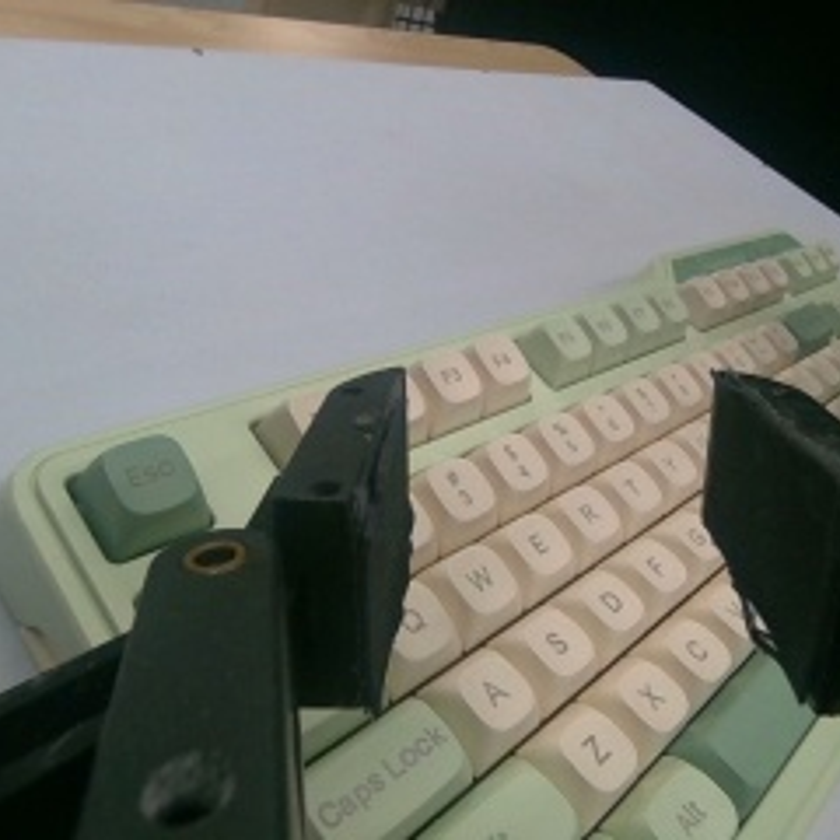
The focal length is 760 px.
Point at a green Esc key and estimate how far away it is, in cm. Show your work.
Pixel: (134, 495)
Edge pixels: (85, 519), (194, 472)
Apparent span = √((194 − 85)² + (519 − 472)²) = 119 px
Physical span ≈ 2.0 cm
Depth = focal length × physical span ÷ apparent span = 760 × 2.0 ÷ 119 = 12.8 cm
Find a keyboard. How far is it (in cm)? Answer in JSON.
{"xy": [593, 715], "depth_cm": 14.2}
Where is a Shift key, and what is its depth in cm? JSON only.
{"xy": [393, 775], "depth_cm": 12.0}
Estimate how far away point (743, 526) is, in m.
0.10
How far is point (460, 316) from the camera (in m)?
0.28
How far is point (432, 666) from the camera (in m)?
0.14
